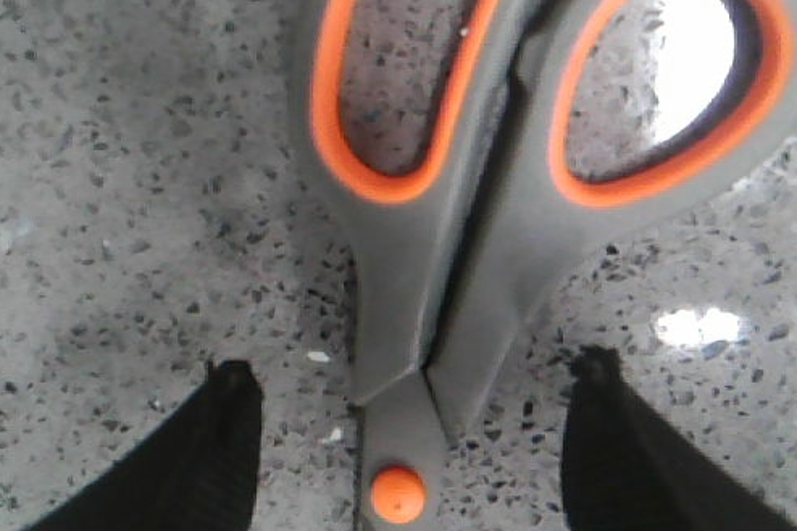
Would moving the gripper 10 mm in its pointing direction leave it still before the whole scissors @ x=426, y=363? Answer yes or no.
Yes
